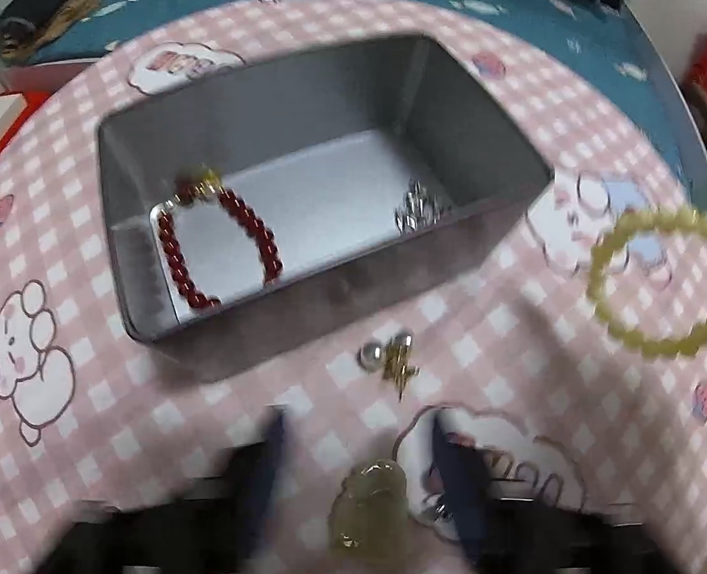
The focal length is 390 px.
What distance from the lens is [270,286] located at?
0.095 meters

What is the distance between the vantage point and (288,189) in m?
0.183

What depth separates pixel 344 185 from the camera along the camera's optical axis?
7.35 inches

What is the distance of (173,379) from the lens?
146 mm

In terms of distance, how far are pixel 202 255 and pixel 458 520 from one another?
14.6cm

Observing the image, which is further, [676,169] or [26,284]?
[676,169]

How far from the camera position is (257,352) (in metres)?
0.138

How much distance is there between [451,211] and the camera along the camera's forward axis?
187 mm

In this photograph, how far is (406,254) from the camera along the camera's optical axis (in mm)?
117

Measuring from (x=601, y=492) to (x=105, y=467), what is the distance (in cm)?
22.8

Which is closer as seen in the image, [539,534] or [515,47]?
[539,534]

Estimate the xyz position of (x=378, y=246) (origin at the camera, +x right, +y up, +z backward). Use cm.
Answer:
(0.7, 1.1, -10.3)

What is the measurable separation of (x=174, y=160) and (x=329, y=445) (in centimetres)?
13.8

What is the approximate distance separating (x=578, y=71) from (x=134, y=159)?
0.992m

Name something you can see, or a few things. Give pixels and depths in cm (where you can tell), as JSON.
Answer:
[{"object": "grey metal tin", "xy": [503, 163], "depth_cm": 14.2}, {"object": "pale green pendant", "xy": [373, 509], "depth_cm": 13.2}, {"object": "red bead bracelet", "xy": [255, 233]}]

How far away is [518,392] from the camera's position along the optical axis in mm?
157

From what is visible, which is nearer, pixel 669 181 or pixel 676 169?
pixel 669 181

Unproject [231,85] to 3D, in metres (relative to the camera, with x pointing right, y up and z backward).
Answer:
(-0.049, 0.082, -0.138)
